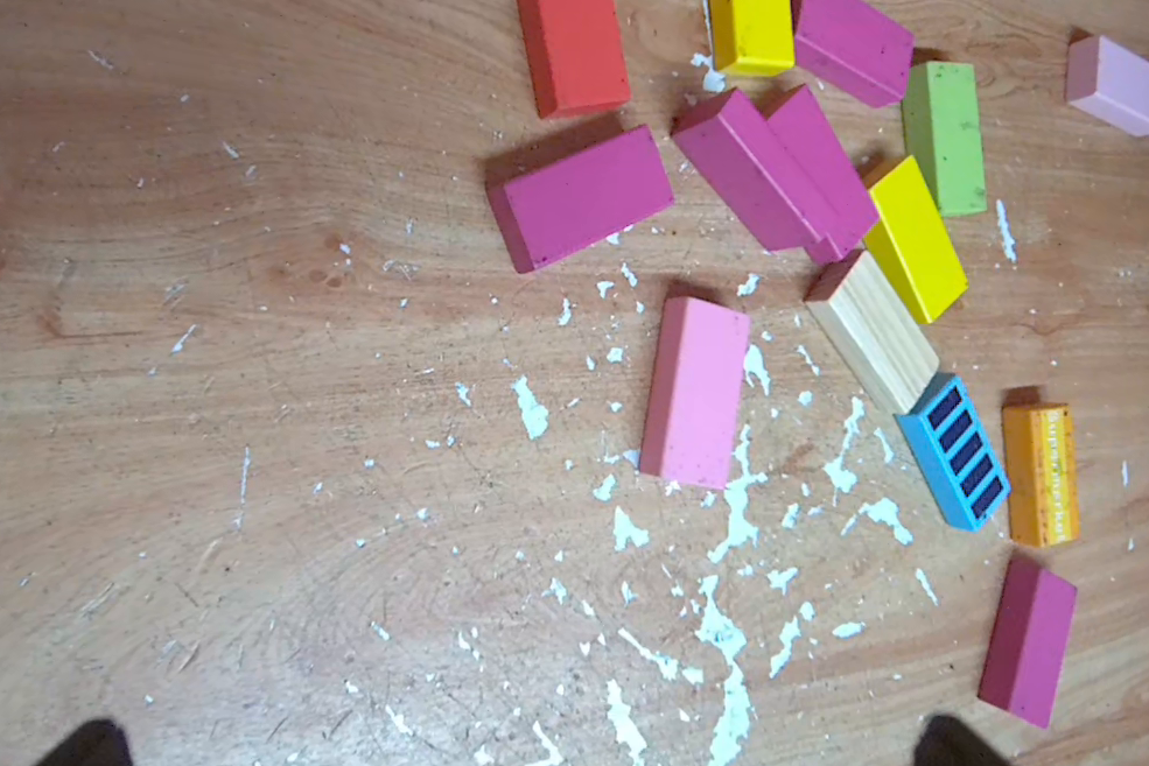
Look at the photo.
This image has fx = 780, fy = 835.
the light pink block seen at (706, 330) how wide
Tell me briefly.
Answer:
Around 32 mm across.
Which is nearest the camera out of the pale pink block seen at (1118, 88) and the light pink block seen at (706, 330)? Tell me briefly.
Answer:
The light pink block, it seems.
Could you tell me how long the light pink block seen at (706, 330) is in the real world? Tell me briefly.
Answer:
Somewhere around 59 mm.
